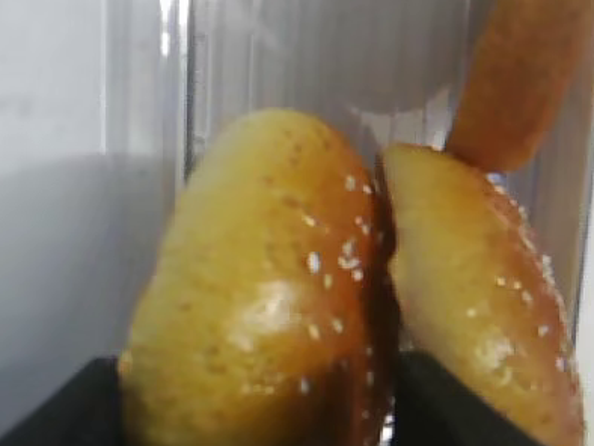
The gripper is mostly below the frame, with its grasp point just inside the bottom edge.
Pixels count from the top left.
How far are the fingers' ends from the bun located at (x=258, y=374) in inches? Reply in plain English.
Measured at the fingertips, my distance to the bun located at (x=258, y=374) is 0.7 inches.
